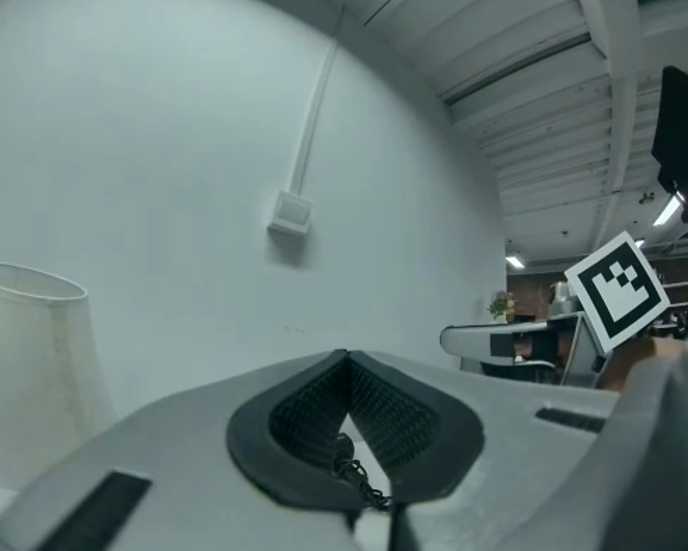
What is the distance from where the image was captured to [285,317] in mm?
489

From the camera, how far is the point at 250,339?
440mm

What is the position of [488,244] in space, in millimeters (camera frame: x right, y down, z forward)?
(1088, -212, 1393)

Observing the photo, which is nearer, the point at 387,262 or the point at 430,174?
the point at 387,262

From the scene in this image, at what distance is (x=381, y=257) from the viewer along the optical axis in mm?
682

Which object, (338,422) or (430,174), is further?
(430,174)

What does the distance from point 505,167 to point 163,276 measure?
2.854 metres

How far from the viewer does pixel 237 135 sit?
0.414 m

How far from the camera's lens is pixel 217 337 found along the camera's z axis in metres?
0.400

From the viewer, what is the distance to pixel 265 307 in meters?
0.462

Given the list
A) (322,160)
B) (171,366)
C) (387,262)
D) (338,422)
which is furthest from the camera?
(387,262)

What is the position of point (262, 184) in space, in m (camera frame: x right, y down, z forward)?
(-0.196, -0.214, 0.457)

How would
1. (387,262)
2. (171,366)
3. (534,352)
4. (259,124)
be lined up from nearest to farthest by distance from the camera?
(534,352)
(171,366)
(259,124)
(387,262)

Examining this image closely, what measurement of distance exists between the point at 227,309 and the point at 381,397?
0.420 meters

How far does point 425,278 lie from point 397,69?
3.857ft

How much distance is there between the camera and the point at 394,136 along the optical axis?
765 millimetres

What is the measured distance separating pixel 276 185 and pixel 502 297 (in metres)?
1.376

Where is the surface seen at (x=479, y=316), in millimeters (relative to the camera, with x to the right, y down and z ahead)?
(862, 276, 1212)

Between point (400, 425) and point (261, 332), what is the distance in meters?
0.438

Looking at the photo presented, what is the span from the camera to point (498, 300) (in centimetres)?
115.4

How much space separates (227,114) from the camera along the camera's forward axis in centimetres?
39.4

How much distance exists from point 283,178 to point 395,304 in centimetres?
53.0
